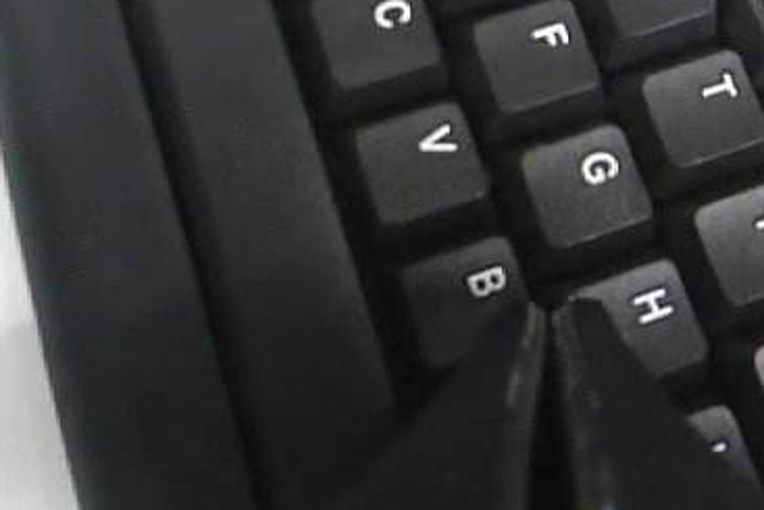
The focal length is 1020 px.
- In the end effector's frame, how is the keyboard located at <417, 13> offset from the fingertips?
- left: 0.017 m, up: 0.042 m, forward: 0.033 m
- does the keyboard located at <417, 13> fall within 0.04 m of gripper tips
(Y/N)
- N
